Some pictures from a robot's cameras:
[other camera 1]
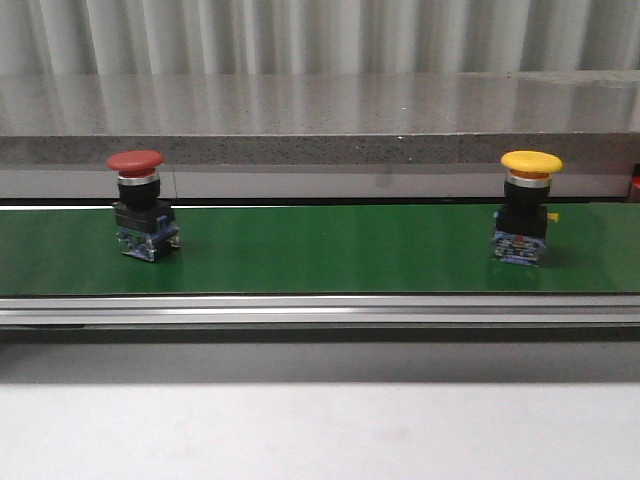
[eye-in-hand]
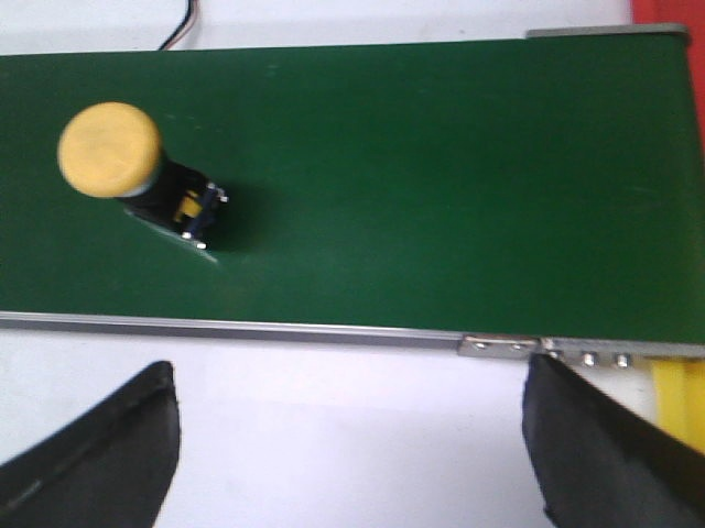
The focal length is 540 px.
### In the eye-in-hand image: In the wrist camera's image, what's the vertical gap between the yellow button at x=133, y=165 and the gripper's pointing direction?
3.2 centimetres up.

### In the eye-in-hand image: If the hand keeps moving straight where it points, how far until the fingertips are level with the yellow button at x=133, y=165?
9.2 centimetres.

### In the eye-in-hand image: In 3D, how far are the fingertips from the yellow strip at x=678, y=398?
21.3 centimetres.

